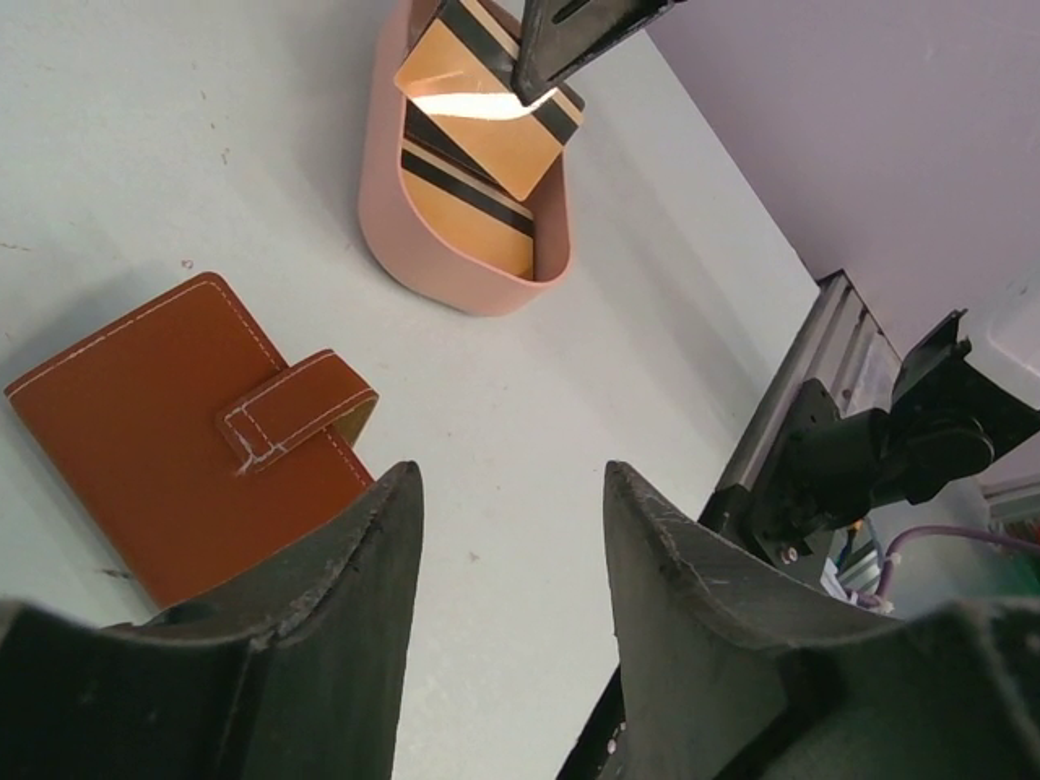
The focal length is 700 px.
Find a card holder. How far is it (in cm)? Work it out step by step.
Pixel: (197, 434)
Endpoints: (85, 504), (330, 351)
Span in pixels = √((330 - 85)² + (504 - 351)²) = 289 px
Physical span ≈ 8.3 cm
Depth = focal length × physical span / span in pixels = 700 × 8.3 / 289 = 20.1 cm
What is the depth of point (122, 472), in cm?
20.3
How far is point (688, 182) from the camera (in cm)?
56.6
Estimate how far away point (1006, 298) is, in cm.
37.0
